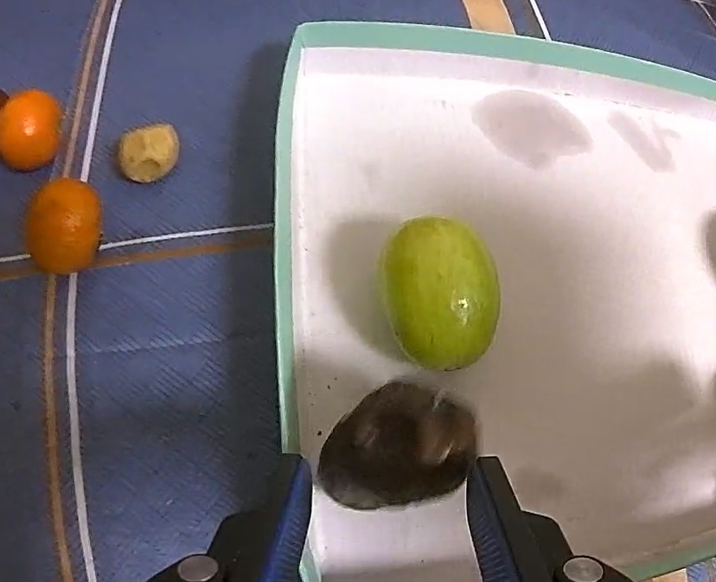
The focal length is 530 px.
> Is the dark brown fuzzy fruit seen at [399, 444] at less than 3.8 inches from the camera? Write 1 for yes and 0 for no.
0
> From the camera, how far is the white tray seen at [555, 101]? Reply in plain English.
The depth of the white tray seen at [555, 101] is 9.7 inches.
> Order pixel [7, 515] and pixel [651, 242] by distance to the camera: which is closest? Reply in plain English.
Looking at pixel [7, 515] and pixel [651, 242], what sits nearer the lens is pixel [7, 515].
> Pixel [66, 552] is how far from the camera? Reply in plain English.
Relative to the camera, pixel [66, 552] sits at a depth of 5.7 inches.
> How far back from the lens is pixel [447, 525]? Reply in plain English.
Looking through the camera, pixel [447, 525] is about 6.4 inches away.
